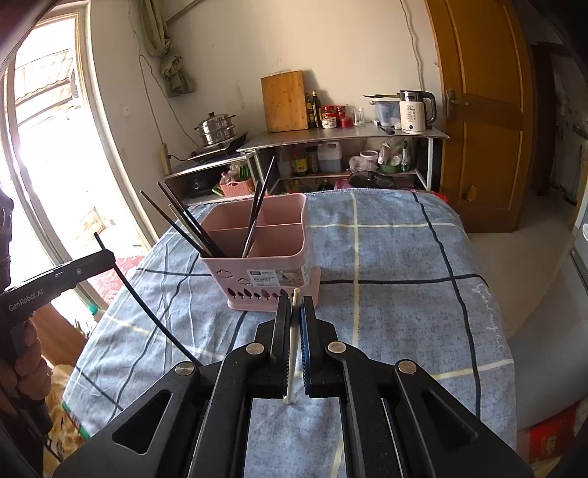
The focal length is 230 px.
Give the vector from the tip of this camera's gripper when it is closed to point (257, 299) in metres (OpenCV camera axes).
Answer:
(-0.054, 0.042, 0.200)

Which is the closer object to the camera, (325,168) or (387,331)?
(387,331)

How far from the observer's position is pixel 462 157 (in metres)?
1.011

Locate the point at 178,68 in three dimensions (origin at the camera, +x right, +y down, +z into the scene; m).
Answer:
(-0.908, -1.411, 1.193)

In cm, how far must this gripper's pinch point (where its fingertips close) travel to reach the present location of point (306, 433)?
17.6

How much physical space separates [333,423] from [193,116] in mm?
2060

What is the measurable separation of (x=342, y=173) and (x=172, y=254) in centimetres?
127.4

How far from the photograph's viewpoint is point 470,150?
0.961 meters

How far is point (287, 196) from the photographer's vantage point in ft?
1.033

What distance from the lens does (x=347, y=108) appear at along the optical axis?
1.325m

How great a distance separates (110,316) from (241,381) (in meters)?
0.525

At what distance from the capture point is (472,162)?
3.290 ft

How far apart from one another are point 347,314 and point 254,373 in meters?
0.253

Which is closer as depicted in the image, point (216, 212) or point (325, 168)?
point (216, 212)

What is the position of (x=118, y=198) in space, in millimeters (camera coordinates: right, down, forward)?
(-1212, -338, 1207)

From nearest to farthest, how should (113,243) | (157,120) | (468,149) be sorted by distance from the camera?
(468,149), (157,120), (113,243)

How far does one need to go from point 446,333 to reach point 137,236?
1.846 m

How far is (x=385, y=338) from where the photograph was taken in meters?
0.255

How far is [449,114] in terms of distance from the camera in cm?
87.8

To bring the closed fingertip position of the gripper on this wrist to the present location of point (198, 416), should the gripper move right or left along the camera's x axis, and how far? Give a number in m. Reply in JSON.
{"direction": "left", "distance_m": 0.032}

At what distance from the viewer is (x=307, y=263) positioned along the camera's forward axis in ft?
0.963

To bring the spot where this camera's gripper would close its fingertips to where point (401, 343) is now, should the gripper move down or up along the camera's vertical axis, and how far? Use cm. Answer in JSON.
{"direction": "down", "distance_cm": 8.5}

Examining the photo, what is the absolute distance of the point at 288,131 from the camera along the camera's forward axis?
1444 millimetres

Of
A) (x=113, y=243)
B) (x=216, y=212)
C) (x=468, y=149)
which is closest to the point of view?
(x=216, y=212)

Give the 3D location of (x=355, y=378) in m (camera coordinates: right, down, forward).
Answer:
(0.020, 0.042, 0.061)

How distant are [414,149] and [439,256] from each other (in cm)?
132.3

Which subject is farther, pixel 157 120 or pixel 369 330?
pixel 157 120
